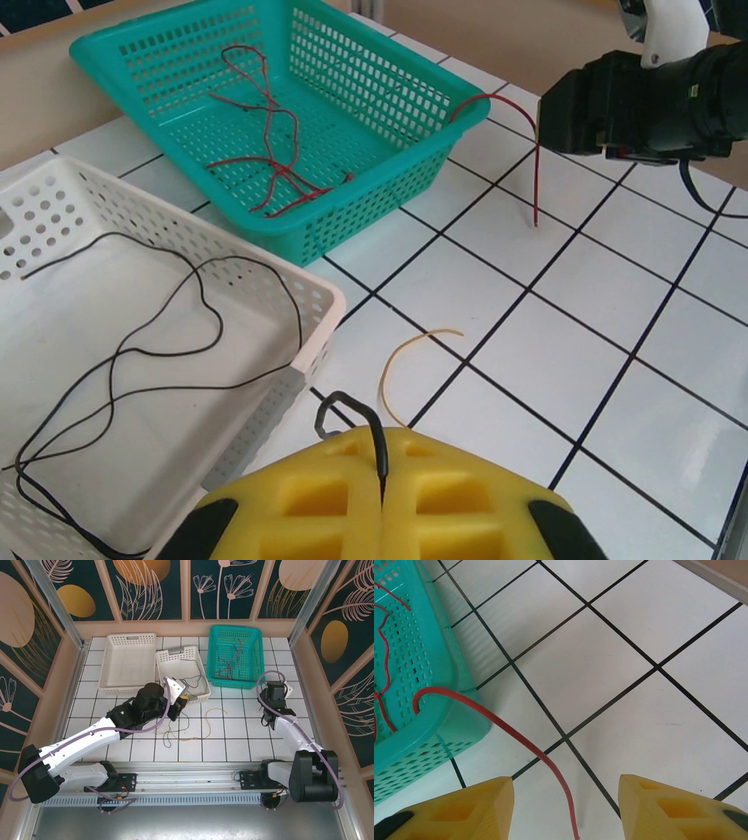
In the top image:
Q: Please tell me whether the white perforated plastic basket at 235,248 or the spot at 107,119 is farther from the camera. Return JSON.
A: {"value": "spot at 107,119"}
Q: Please tell me whether the spot at 391,171 or the spot at 199,97 is farther from the camera. Return JSON.
A: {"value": "spot at 199,97"}
Q: Please tell me whether the spot at 421,403 or the spot at 450,472 is farther from the camera. Return JSON.
A: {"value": "spot at 421,403"}
Q: What depth does the camera see the spot at 231,418 at (millimetres)? No need to be exact. Return JSON.
A: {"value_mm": 338}
Q: Find the real distance, not the image one, between the spot at 231,418 and the white perforated plastic basket at 235,248. I need it in millimetres. No need to be exact. Return JSON.
A: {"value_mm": 125}
Q: In this photo, does the spot at 86,310 lie less than 600 millimetres from the point the shot was taken from? Return JSON.
A: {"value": true}
Q: Based on this photo, what's the distance between the spot at 199,97 and the spot at 86,310 (millimetres)? No need to be exact. Return JSON.
A: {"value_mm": 304}
